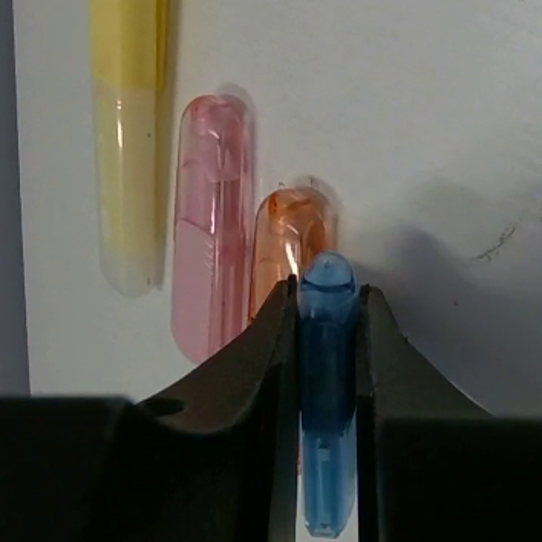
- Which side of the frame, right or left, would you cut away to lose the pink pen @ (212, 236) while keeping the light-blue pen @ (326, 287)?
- Left
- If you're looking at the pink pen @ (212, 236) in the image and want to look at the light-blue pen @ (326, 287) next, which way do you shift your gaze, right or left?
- Right
